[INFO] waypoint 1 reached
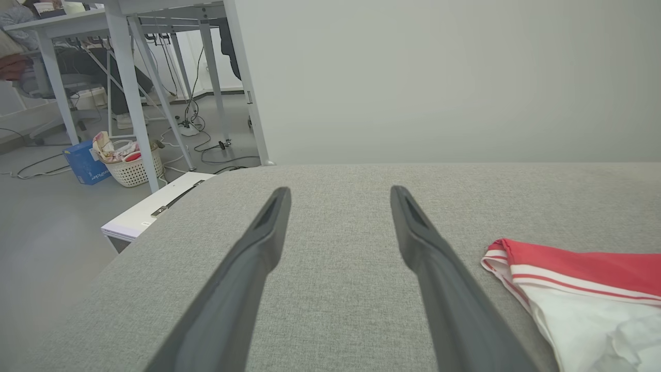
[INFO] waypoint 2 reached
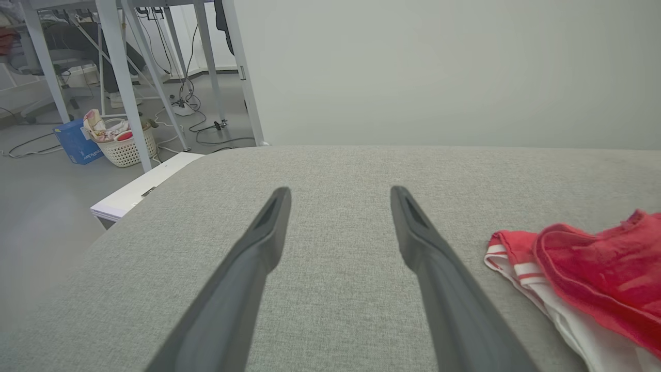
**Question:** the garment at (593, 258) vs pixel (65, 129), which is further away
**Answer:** Pixel (65, 129)

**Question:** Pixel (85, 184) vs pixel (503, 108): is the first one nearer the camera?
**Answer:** No

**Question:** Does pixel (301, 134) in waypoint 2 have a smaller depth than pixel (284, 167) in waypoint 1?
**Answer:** No

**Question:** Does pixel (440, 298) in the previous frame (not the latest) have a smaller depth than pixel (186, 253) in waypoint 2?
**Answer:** Yes

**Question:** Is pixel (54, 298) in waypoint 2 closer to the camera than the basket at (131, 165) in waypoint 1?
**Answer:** Yes

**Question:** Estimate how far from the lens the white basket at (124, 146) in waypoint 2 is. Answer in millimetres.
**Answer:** About 1216 mm

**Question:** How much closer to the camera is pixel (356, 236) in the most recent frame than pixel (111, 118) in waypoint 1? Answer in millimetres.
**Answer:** 1714 mm

